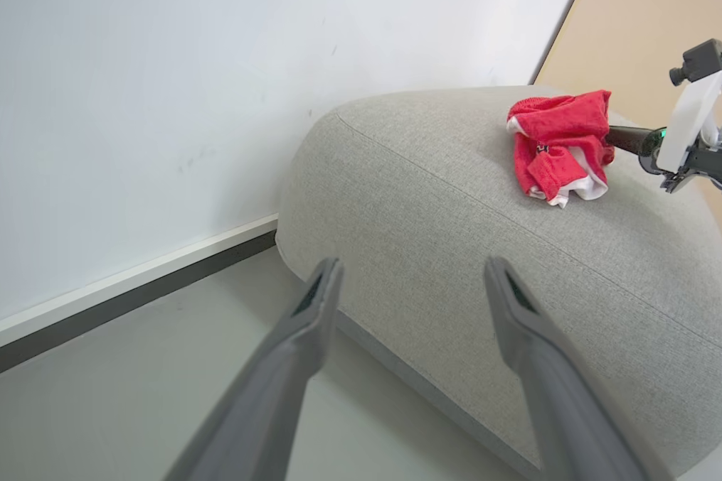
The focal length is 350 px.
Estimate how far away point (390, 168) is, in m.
0.372
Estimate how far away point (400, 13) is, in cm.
60.8
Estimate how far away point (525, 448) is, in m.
0.365
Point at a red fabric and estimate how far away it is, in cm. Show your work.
Pixel: (563, 123)
Edge pixels: (514, 151), (604, 142)
Apparent span = sqrt((604 - 514)^2 + (151 - 142)^2) = 90 px
Real span: about 8.9 cm
Distance = focal length * real span / apparent span = 350 * 8.9 / 90 = 34.6 cm
